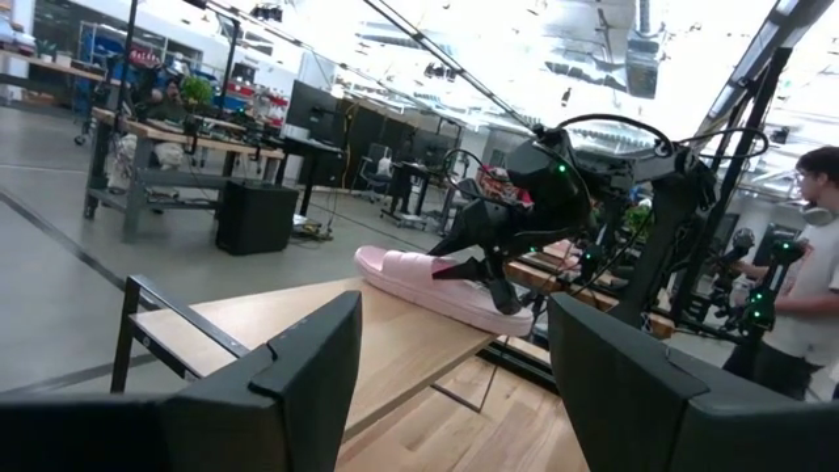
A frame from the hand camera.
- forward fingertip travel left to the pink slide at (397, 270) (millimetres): 405
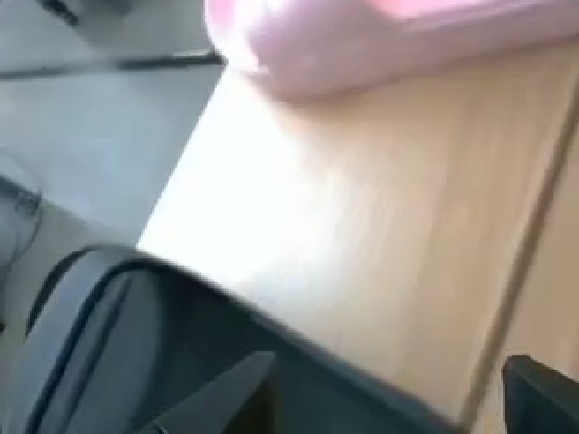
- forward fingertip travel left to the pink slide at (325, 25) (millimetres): 135
